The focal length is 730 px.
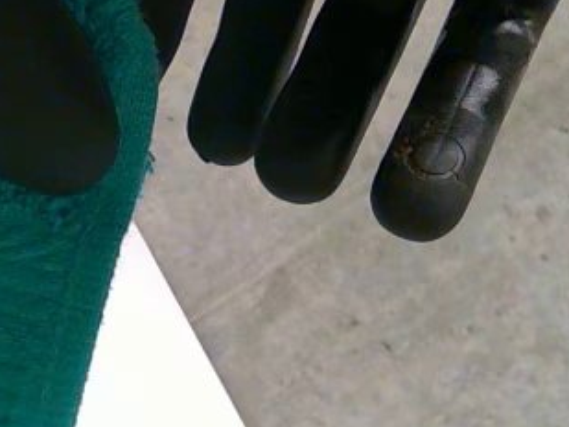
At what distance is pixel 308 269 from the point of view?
739 mm

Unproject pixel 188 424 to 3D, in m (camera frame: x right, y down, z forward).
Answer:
(-0.071, 0.156, 0.532)

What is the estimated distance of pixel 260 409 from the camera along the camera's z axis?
0.746 meters

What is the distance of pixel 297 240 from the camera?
74.6cm

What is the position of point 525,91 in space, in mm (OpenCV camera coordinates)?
(213, -109, 677)

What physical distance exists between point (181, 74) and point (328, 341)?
337 mm

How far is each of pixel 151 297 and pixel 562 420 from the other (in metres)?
0.363

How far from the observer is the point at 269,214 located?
76.0 centimetres

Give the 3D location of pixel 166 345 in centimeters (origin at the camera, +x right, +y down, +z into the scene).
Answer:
(-9.4, 10.4, 56.9)

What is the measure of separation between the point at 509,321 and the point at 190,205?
13.46 inches

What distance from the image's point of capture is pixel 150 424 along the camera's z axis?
49.6 cm

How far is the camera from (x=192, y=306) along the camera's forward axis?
78.6 centimetres

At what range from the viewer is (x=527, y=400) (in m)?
0.654

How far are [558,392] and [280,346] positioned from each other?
0.838 feet

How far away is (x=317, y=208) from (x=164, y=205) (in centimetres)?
17.9

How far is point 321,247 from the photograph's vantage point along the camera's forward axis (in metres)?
0.736

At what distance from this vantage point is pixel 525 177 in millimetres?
670
